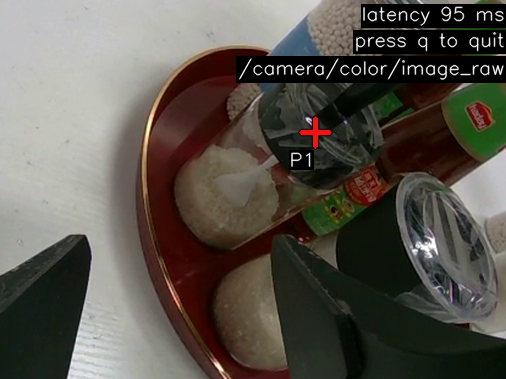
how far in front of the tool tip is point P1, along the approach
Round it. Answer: It's 0.07 metres.
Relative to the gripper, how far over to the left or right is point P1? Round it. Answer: 0.06 metres right, more or less.
